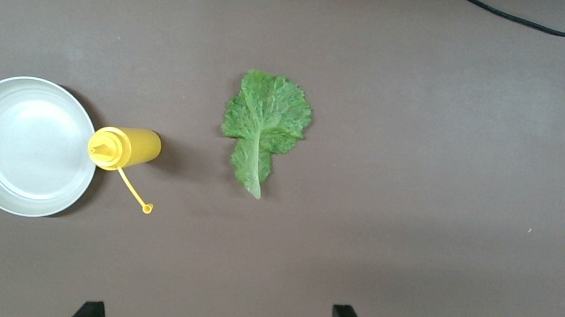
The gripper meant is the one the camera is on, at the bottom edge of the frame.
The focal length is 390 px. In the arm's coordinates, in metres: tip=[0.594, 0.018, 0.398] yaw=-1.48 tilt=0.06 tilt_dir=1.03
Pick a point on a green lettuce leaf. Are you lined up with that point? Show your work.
Green lettuce leaf: at (268, 115)
Spot straight below the gripper: (249, 193)
Gap right in the picture ≈ 0.026 m
Gap up in the picture ≈ 0.106 m
Picture right, in the arm's axes = (cos(yaw), sin(yaw)) = (cos(-1.48), sin(-1.48)) = (0.091, -0.996)
Picture up, in the arm's axes = (-sin(yaw), cos(yaw)) = (0.996, 0.091)
Move = gap right × picture right + gap up × picture up = 0.026 × (0.091, -0.996) + 0.106 × (0.996, 0.091) = (0.108, -0.016) m
New position = tip + move = (0.594, 0.018) + (0.108, -0.016) = (0.702, 0.002) m
Distance to move = √(0.108² + (-0.016)²) = 0.109 m
Lined up (within 0.02 m)? 0.109 ≥ 0.02, so no
